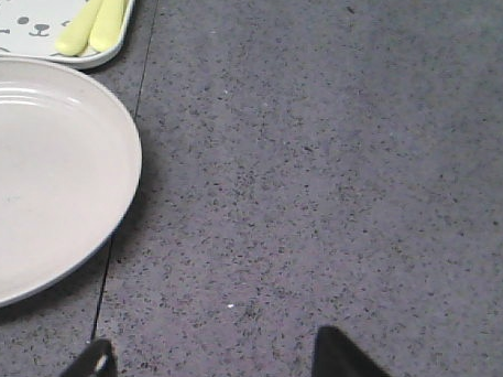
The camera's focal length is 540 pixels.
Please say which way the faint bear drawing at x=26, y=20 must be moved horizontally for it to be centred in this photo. right
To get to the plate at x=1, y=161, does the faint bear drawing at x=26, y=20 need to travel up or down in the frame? down
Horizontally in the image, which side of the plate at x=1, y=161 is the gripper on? right
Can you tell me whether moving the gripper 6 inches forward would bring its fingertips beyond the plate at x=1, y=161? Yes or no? no
